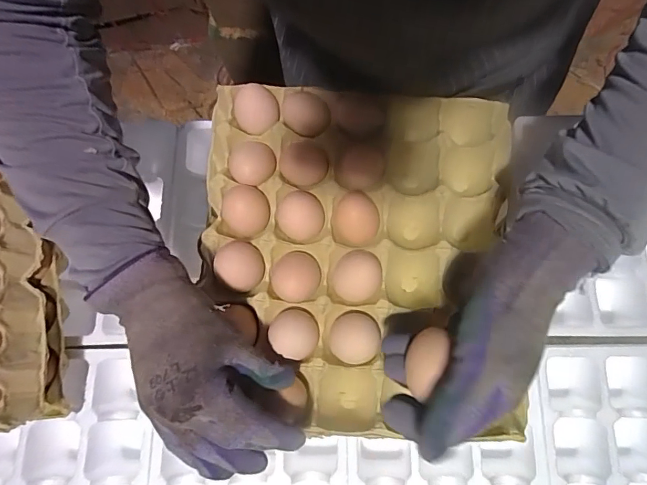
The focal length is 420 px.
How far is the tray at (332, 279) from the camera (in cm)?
37.3
